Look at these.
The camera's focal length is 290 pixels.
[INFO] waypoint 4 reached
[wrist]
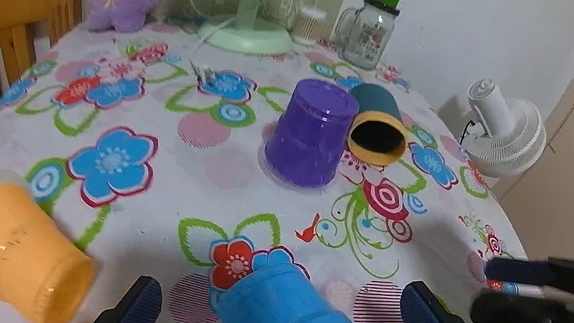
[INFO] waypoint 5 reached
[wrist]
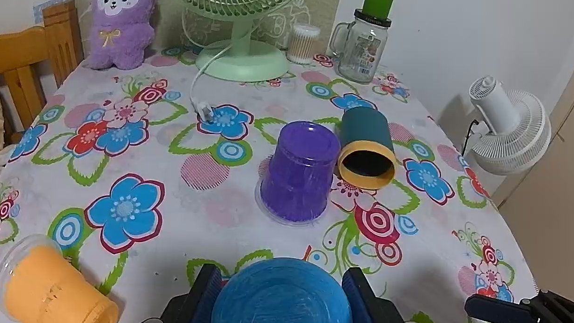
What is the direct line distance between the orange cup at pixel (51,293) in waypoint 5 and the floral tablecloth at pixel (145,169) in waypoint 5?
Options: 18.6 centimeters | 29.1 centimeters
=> 18.6 centimeters
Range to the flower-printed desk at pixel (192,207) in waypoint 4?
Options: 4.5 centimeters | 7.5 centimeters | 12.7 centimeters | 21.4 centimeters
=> 21.4 centimeters
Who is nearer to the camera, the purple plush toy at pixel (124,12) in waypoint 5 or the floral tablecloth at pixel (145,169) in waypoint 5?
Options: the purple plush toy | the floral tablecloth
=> the floral tablecloth
